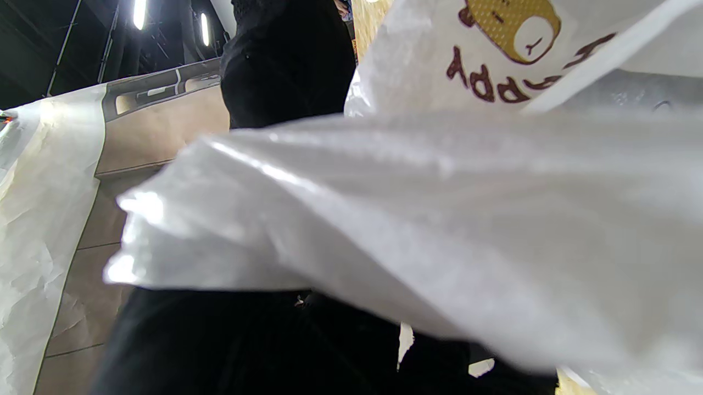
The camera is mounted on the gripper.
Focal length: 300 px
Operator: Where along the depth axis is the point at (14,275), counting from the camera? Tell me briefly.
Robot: Estimated at 24.7 in.
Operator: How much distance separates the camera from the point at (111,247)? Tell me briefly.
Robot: 27.2 in.
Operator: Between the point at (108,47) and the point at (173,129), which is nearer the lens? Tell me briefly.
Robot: It looks like the point at (173,129) is nearer.
